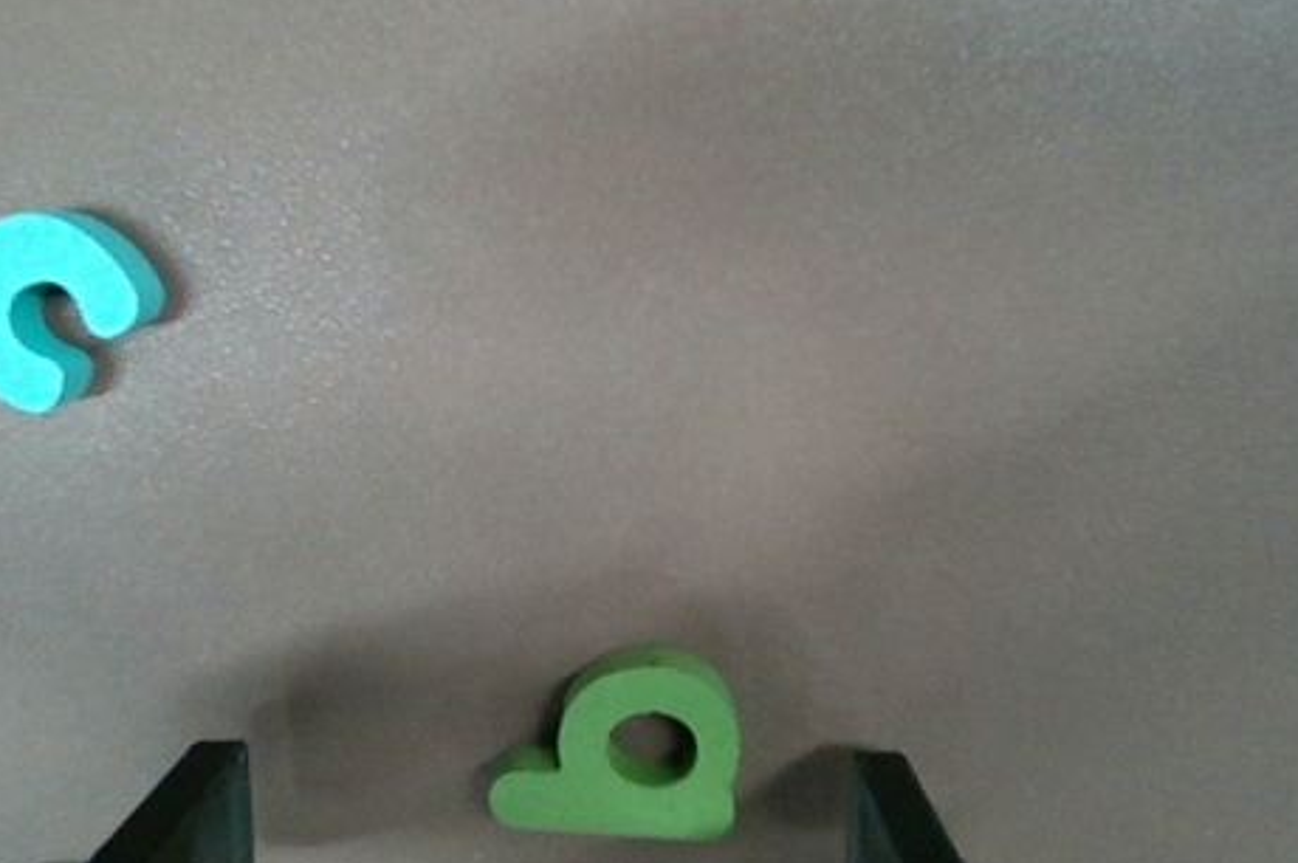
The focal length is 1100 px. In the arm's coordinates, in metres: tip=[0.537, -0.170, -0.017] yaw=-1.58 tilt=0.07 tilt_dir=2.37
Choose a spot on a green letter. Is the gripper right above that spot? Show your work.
Green letter: pixel (625, 754)
Going straight down, the gripper lands at: (549, 809)
Error right in the image ≈ 0.012 m
Error up in the image ≈ 0.015 m
Image right, in the arm's axes = (cos(yaw), sin(yaw)) = (cos(-1.58), sin(-1.58)) = (-0.009, -1.000)
Image up, in the arm's axes = (-sin(yaw), cos(yaw)) = (1.000, -0.009)
Move = error right × image right + error up × image up = 0.012 × (-0.009, -1.000) + 0.015 × (1.000, -0.009) = (0.015, -0.012) m
Goal = tip + move = (0.537, -0.170) + (0.015, -0.012) = (0.552, -0.182) m
Distance to move = √(0.015² + (-0.012)²) = 0.019 m
Lined up (within 0.02 m)? 0.019 < 0.02, so yes
